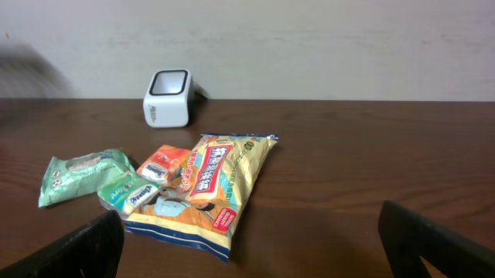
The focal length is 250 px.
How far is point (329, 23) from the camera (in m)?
0.508
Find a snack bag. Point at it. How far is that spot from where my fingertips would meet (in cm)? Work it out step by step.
Where the fingertips would meet: at (244, 230), depth ≈ 9.5 cm
Snack bag: at (74, 176), depth ≈ 33.5 cm
Forward = object depth − fingertip depth = 33.5 − 9.5 = 24.0 cm
Right of the fingertips ≈ -23.0 cm
Down from the fingertips ≈ 1.7 cm
Distance = √(forward² + right² + down²) = √(24.0² + (-23.0)² + 1.7²) = 33.3 cm
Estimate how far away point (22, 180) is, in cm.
39.2
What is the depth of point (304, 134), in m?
0.470
